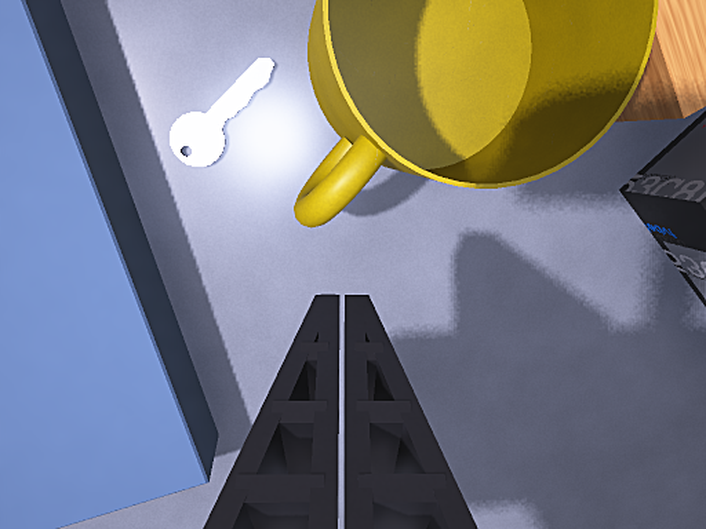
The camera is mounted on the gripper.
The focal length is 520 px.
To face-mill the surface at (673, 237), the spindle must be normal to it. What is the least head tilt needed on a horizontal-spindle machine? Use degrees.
Roughly 0°
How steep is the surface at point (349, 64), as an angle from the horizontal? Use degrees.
Roughly 0°
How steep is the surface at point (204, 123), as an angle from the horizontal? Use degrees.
Roughly 2°
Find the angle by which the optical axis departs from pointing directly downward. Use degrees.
Roughly 16°
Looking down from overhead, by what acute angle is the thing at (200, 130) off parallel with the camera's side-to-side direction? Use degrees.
Roughly 54°
